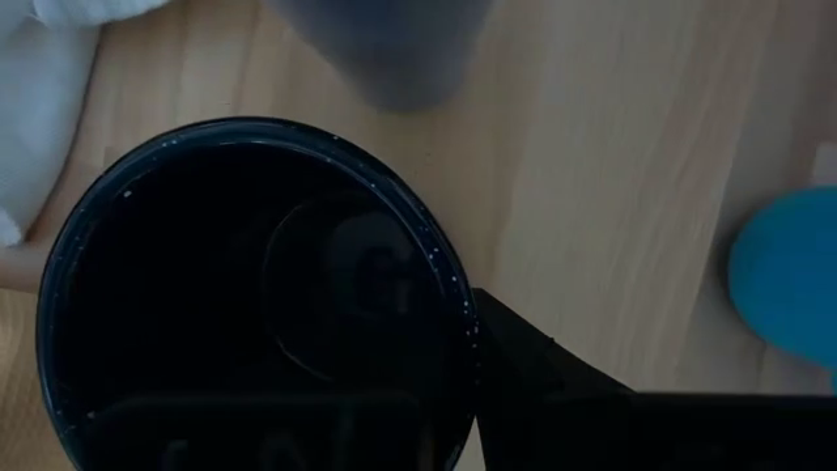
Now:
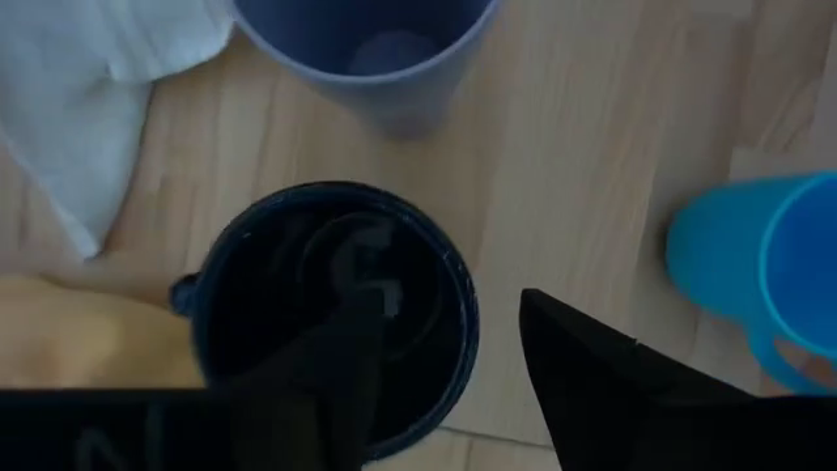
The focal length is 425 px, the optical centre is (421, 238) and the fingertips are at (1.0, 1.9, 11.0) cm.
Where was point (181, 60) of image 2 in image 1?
[129, 5]
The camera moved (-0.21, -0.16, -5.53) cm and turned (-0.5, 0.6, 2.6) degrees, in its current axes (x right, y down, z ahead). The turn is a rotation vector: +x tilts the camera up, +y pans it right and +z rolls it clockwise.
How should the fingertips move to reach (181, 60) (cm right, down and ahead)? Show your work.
In image 1: (129, 5)
Lens distortion: small
Corrected for the turn = (129, 5) rotated by (0.5, -0.6, -2.6) degrees = (110, 12)
Parallax in x = 110 − 181 = -71 px
Pixels from centre = 110 − 421 = -311 px
Depth = (focal length × move right − pixels from centre × move ahead) ÷ parallax = (425 × (-0.21) − (-311) × (-5.53)) ÷ (-71) = (-89.25 − 1719.83) ÷ (-71) = -1809.08 ÷ (-71) = 25.5 cm
Right of the camera ≈ -14.6 cm
Down from the camera ≈ -10.8 cm
From the fingertips = (right, down, depth) − fingertips = (-14.6, -10.8, 25.5) − (1.0, 1.9, 11.0) = (-15.6, -12.7, 14.5) cm
Between the fingers? no
